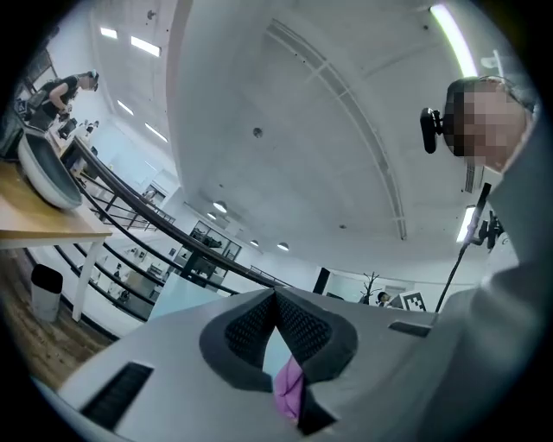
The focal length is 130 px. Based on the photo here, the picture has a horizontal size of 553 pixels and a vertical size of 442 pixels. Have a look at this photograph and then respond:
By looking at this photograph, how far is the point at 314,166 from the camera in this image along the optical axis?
269.7cm

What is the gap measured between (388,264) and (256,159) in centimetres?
498.7

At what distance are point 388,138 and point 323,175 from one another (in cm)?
150.5

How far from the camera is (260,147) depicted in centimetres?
281.1

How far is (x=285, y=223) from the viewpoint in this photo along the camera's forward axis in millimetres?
5009

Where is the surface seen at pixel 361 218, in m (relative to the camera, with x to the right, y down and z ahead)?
(2.376, -0.052, 3.294)

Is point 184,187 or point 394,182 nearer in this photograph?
point 394,182

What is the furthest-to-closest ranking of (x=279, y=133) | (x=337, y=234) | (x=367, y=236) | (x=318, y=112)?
(x=337, y=234), (x=367, y=236), (x=279, y=133), (x=318, y=112)

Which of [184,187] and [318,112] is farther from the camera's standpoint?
[184,187]

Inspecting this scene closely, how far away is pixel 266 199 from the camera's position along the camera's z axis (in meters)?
4.351

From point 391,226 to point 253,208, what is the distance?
467.0 cm

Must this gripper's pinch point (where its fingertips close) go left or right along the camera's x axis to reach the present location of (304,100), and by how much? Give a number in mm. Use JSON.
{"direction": "right", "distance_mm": 451}

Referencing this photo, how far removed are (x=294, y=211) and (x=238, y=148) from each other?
8.205 feet

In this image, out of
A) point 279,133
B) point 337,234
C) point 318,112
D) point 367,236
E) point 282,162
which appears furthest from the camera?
point 337,234

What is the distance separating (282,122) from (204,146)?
200.7 centimetres

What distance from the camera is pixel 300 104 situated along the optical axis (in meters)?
1.758

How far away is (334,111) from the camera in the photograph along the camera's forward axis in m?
1.646

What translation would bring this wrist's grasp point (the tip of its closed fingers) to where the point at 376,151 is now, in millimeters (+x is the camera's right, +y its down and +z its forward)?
(1693, -1238, 1654)

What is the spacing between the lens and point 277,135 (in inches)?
95.48

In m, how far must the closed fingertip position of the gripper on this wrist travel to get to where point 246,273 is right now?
1.064

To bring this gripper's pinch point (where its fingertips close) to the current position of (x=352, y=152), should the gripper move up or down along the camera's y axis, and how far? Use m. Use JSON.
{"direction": "up", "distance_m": 1.331}

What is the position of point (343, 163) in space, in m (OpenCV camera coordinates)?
(1.344, -1.152, 2.349)

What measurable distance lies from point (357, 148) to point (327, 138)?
1.927ft

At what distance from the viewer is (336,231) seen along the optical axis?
13.834 feet

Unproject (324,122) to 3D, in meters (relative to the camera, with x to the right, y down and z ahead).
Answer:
(0.824, -1.704, 1.872)

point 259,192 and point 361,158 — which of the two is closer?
point 361,158

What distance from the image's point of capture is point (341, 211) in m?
3.434
